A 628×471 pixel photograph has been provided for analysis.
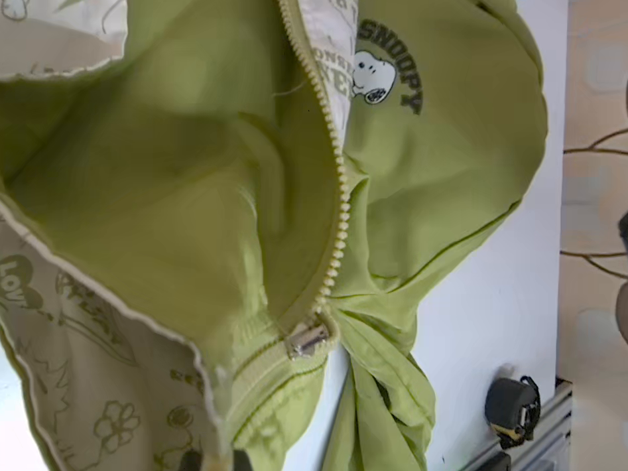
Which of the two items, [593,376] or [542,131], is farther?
[593,376]

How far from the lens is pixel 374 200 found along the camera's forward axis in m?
0.320

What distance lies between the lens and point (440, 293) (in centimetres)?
49.9

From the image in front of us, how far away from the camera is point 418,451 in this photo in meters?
0.411

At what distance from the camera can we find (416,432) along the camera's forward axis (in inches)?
15.90

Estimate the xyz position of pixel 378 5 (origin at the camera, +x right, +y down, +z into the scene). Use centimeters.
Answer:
(3.9, -14.2, 30.7)

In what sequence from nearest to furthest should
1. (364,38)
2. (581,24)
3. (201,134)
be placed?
(201,134), (364,38), (581,24)

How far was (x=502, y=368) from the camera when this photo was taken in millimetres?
611

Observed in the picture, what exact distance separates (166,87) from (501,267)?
490 millimetres

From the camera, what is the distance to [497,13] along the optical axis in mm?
350

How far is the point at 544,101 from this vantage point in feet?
1.097

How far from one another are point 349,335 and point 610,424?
1.960 feet

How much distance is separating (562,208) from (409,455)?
1.687ft

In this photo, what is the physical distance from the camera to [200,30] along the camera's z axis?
8.62 inches

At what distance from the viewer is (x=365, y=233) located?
30.9cm

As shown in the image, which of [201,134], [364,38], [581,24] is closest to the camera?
[201,134]

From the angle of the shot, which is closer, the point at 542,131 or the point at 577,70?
the point at 542,131

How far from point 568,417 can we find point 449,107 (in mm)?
641

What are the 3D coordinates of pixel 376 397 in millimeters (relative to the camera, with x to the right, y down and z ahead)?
(46, 122, 383)

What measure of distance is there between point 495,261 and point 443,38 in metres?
0.318

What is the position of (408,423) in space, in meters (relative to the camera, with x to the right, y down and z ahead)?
(0.071, 0.143, 0.391)

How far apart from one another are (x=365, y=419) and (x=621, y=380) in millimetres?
527
